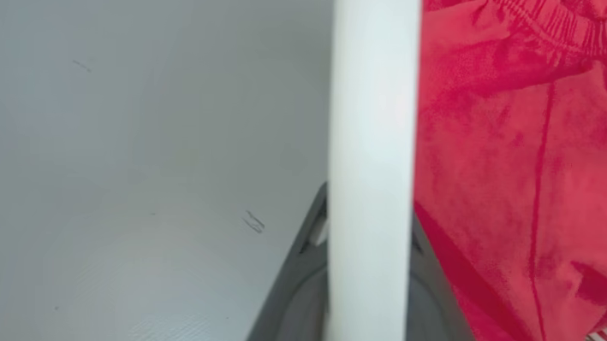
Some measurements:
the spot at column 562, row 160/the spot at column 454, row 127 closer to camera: The spot at column 562, row 160
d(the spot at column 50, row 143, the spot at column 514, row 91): 24.5 centimeters
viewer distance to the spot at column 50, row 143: 25.1 centimeters
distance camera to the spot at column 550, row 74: 14.1 centimeters
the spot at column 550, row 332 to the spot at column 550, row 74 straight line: 8.8 centimeters
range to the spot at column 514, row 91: 13.5 centimeters
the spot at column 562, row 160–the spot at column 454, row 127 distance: 3.4 centimeters
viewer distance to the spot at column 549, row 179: 11.0 centimeters
